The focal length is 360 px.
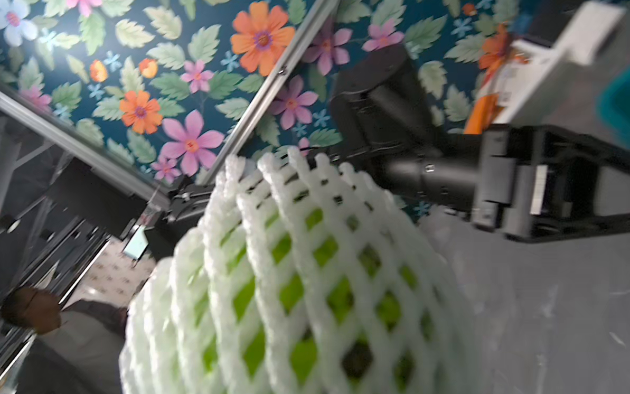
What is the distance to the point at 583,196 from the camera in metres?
0.219

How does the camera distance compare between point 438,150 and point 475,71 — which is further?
point 475,71

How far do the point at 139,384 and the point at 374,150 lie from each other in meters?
0.248

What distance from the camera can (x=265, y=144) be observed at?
75.4cm

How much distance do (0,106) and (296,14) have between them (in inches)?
24.66

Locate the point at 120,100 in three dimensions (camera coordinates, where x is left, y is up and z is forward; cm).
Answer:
(39.7, 18.4, 68.6)

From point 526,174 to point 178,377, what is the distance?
0.214 metres

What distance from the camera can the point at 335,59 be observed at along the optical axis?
669mm

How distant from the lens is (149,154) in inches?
29.39

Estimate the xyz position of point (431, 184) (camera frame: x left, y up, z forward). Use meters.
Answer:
(-0.089, 0.010, 0.283)

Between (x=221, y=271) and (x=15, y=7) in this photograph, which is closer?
(x=221, y=271)

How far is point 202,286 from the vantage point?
72 millimetres

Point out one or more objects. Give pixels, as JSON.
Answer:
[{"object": "white foam net", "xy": [302, 344]}]

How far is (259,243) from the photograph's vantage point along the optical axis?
0.242ft

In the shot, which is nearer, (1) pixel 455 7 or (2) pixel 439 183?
(2) pixel 439 183

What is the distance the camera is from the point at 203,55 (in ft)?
2.131

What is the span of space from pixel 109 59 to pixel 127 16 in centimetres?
8.9

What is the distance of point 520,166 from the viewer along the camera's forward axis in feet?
0.724
